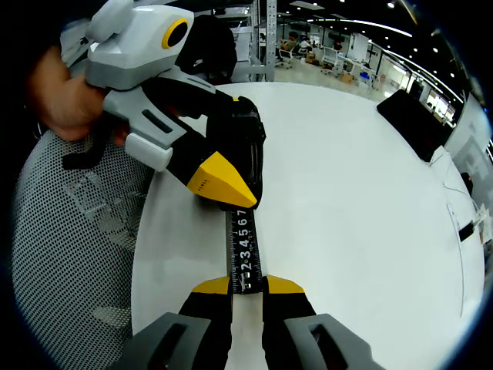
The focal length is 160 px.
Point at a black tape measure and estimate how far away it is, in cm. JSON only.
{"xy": [245, 269], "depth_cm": 11.1}
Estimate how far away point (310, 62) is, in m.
2.92
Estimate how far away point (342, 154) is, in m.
0.21
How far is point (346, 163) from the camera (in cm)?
20.1
